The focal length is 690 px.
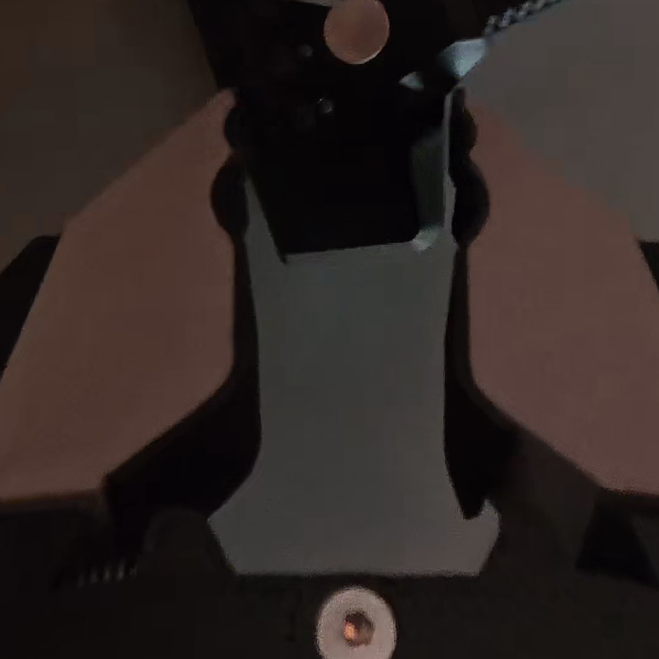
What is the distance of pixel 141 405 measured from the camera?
75 millimetres

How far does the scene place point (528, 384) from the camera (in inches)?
3.00

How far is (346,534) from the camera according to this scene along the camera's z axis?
19.2 cm

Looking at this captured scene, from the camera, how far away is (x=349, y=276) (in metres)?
0.18
